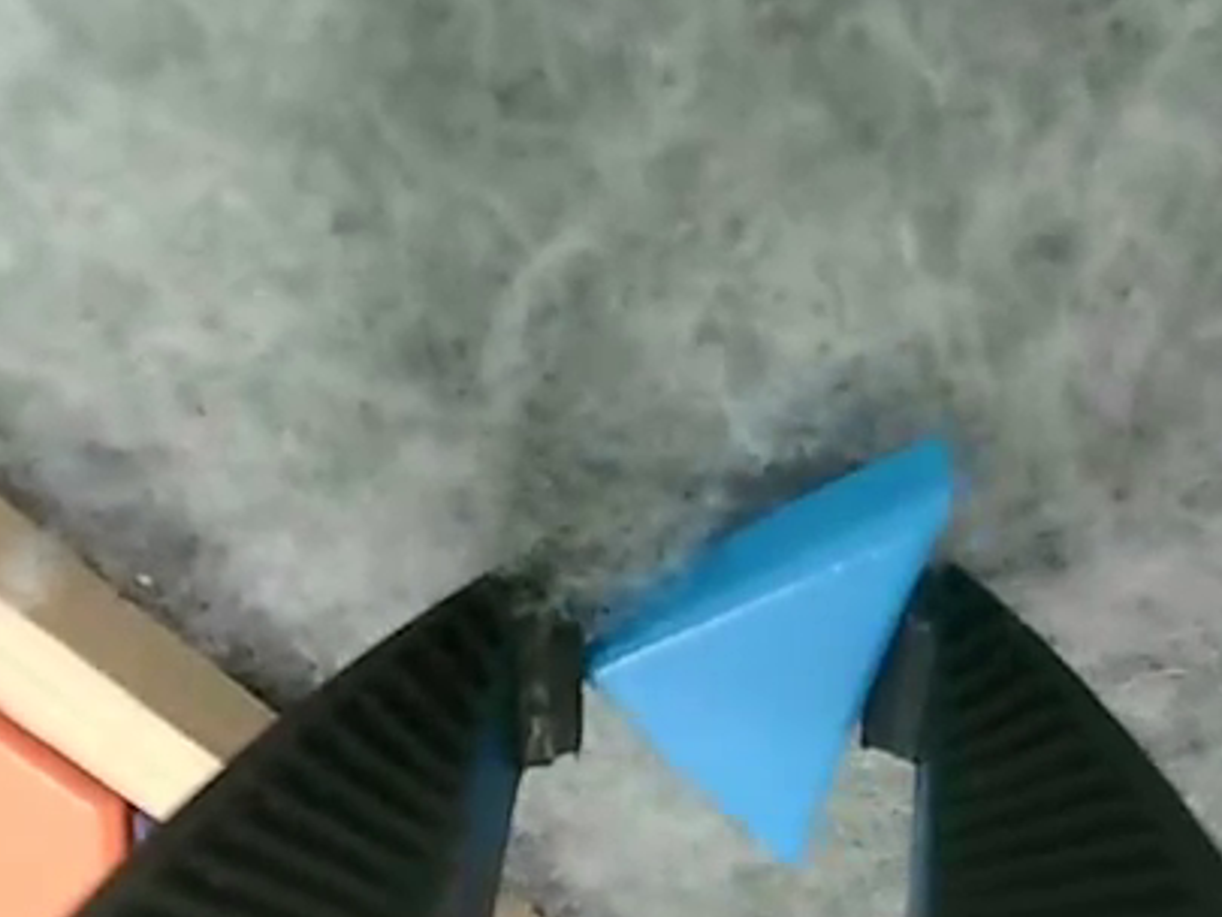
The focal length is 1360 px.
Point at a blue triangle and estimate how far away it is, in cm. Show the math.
Location: (767, 634)
Edge pixels: (681, 574), (883, 661)
Apparent size = √((883 − 681)² + (661 − 574)²) = 220 px
Actual size ≈ 1.8 cm
Distance = focal length × actual size ÷ apparent size = 1360 × 1.8 ÷ 220 = 11.1 cm
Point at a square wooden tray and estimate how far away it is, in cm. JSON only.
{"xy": [16, 622], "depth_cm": 10.9}
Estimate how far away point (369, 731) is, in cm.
9.8
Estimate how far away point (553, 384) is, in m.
0.107
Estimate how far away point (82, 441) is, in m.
0.110
